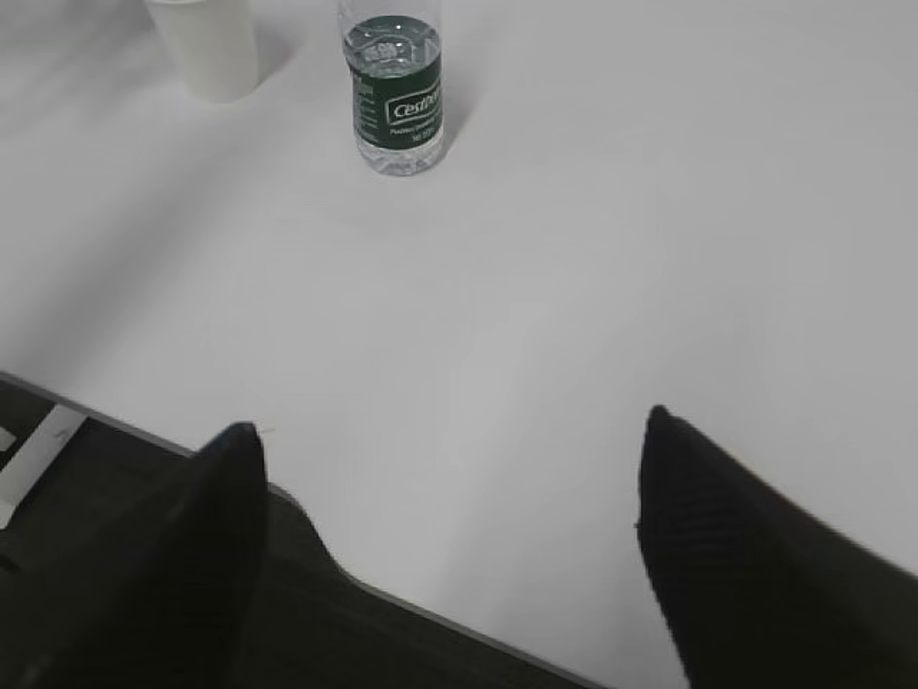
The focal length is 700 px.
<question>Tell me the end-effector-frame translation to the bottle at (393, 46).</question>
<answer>left: 2.8 centimetres, up: 4.8 centimetres, forward: 32.3 centimetres</answer>
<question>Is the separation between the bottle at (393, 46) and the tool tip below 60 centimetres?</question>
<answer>yes</answer>
